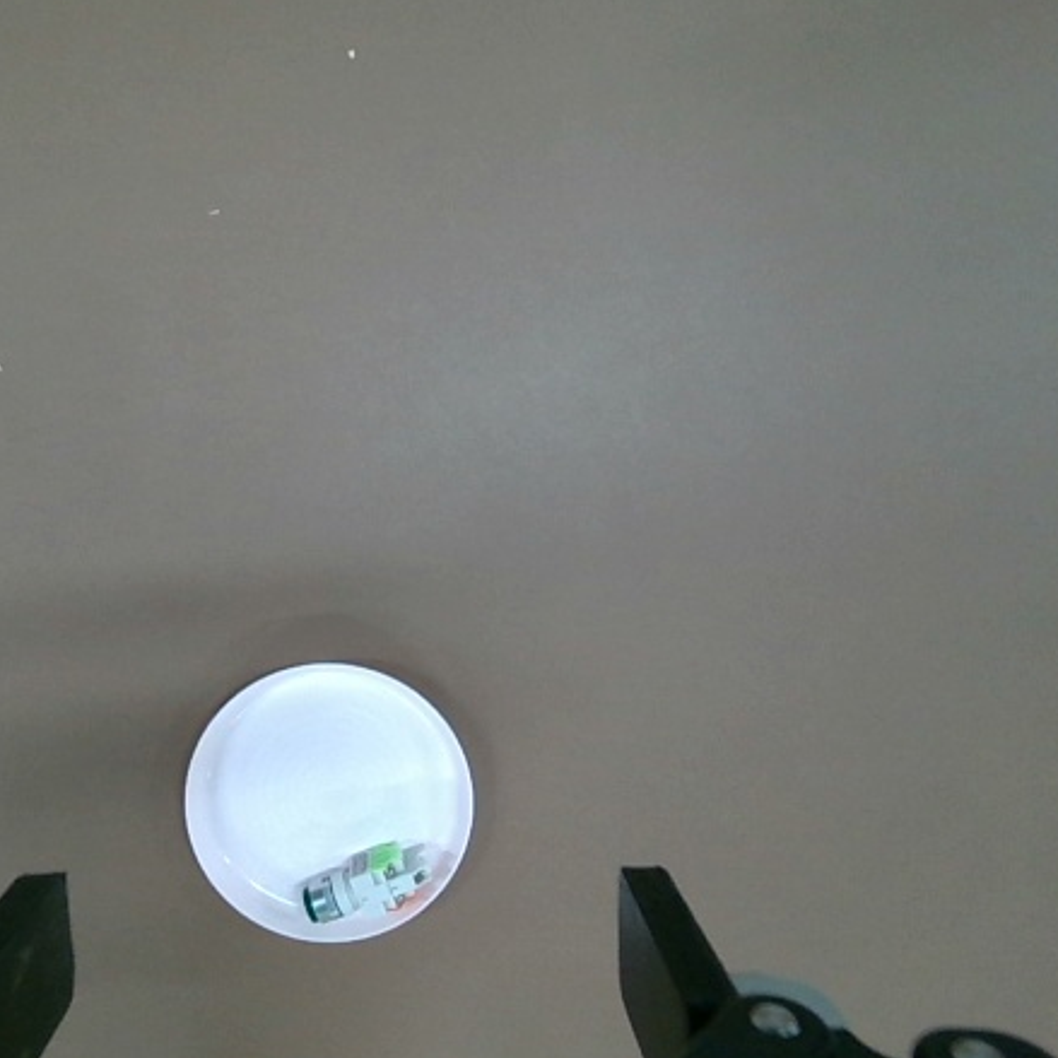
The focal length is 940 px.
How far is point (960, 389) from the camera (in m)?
0.589
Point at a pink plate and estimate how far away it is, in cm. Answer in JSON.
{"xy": [331, 798], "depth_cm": 60.2}
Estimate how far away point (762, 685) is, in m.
0.605
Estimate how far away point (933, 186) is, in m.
0.577
